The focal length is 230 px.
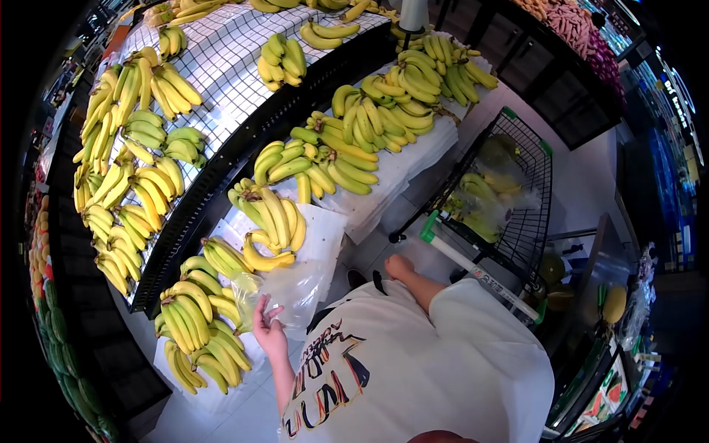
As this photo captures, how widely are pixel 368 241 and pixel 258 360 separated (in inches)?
39.84

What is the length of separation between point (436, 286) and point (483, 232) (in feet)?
1.92

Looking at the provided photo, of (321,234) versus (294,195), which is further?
(294,195)

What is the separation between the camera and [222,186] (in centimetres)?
62.3

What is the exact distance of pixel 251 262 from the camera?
68.7cm

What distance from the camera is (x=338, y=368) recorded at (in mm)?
267

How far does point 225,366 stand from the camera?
0.61 metres

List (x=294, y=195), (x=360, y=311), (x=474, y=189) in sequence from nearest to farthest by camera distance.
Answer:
(x=360, y=311), (x=294, y=195), (x=474, y=189)

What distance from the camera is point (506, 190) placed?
3.429ft

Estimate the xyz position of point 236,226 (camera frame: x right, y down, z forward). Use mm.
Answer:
(-494, 13, 757)

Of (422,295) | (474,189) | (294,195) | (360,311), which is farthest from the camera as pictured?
(474,189)

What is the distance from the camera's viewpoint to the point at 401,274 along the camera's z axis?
2.183 ft

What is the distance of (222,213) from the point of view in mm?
739

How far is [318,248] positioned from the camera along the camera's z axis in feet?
2.14

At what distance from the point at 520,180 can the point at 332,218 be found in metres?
1.02

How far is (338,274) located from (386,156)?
2.996 feet

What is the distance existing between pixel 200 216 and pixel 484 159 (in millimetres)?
1204

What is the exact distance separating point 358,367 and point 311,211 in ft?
1.58

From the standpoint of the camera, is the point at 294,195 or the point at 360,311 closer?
the point at 360,311

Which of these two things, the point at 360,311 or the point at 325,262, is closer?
the point at 360,311

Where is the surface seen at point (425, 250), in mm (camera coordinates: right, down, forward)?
(389, 185, 1497)

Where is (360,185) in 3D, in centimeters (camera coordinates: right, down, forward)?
(-2.6, -12.6, 74.9)

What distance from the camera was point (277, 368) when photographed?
380mm
